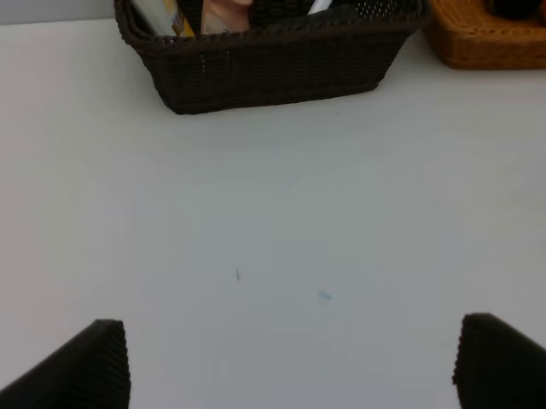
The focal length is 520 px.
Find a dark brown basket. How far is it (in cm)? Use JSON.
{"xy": [273, 68], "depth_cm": 39.8}
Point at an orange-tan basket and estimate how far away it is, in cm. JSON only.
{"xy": [486, 48], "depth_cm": 45.3}
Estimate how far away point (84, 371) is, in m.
0.087
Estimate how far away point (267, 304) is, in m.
0.322
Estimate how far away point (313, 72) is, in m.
0.414
